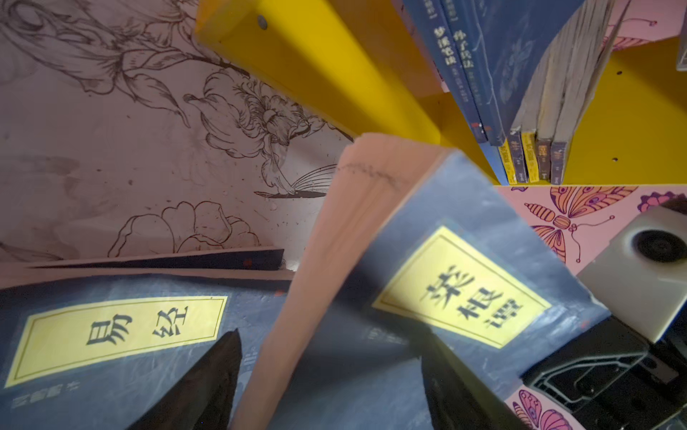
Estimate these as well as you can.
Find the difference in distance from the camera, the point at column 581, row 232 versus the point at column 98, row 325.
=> 51.7 cm.
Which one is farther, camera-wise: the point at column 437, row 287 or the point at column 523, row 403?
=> The point at column 523, row 403.
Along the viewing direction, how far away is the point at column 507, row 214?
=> 7.6 cm.
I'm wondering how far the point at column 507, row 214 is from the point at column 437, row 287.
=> 3.1 cm.
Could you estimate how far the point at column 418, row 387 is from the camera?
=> 10.7 cm.
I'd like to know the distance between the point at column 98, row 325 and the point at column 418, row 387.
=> 15.8 cm.
